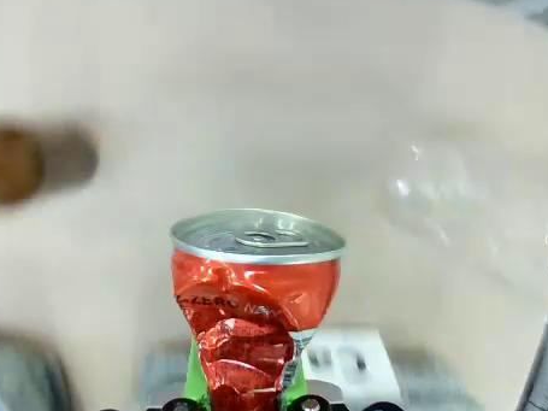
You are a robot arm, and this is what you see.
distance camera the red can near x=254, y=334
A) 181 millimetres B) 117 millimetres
B
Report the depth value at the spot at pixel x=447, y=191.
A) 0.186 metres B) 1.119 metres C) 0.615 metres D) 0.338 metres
D
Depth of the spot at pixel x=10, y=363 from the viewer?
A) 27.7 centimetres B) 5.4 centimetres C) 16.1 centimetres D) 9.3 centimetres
A
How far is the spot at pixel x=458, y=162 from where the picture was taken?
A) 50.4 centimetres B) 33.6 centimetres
B
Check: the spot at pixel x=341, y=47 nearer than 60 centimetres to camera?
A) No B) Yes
B
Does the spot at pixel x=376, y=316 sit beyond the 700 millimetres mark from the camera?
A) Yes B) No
B
